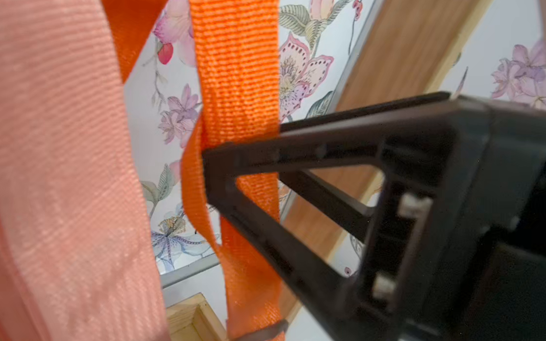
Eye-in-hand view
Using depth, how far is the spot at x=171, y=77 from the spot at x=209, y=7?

12.1 inches

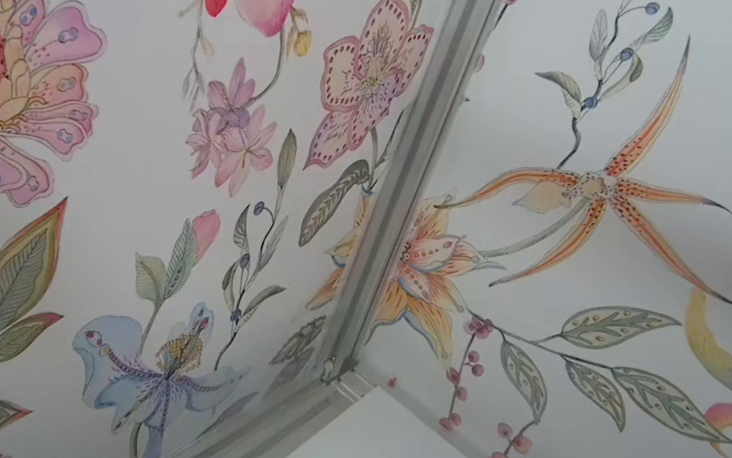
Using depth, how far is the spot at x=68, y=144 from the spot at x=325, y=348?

17.9 inches

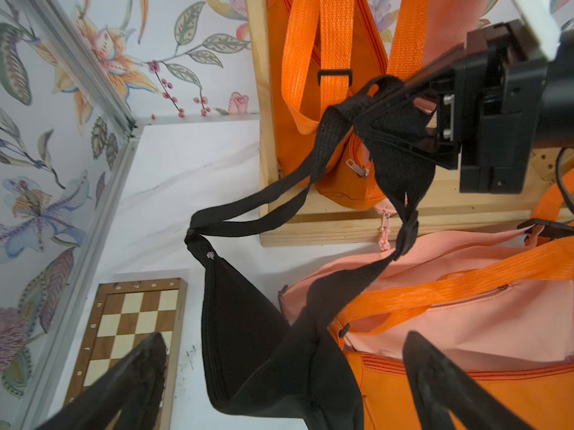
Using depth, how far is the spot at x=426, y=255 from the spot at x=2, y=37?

27.4 inches

